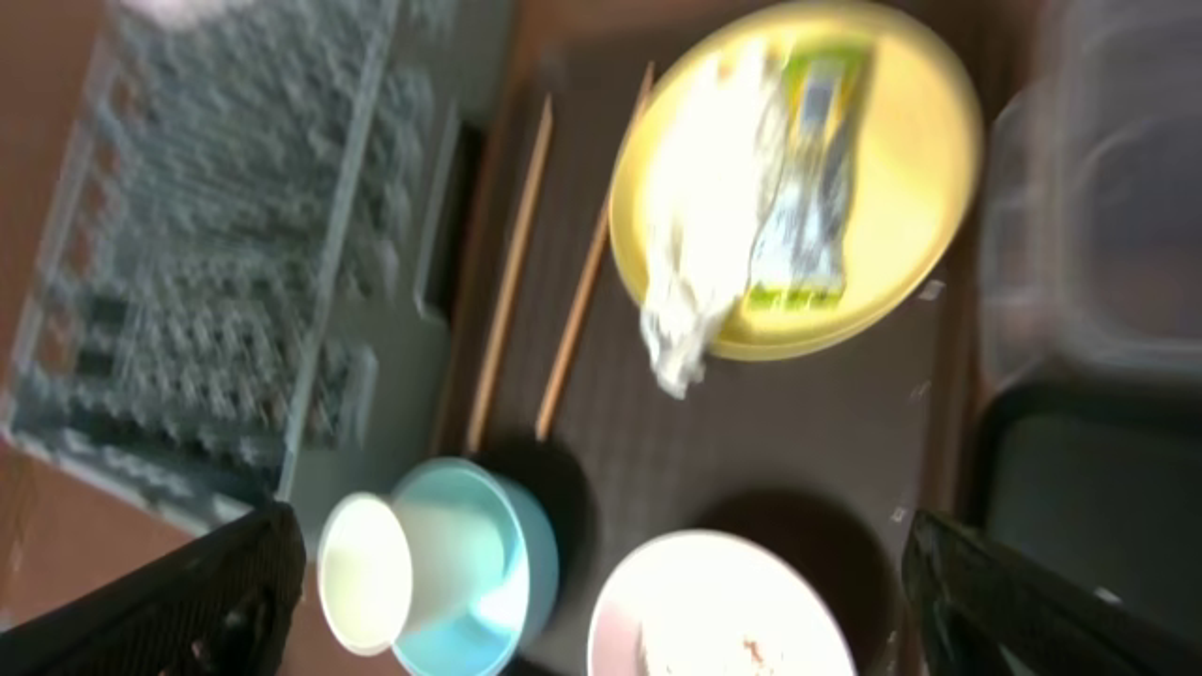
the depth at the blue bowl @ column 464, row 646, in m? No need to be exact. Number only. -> 0.36
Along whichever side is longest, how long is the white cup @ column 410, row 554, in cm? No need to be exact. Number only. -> 10
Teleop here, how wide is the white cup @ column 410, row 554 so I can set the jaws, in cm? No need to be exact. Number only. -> 6
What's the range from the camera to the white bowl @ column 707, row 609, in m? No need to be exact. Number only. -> 0.29
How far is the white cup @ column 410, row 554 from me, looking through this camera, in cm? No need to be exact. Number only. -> 30
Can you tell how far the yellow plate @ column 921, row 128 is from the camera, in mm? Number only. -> 281
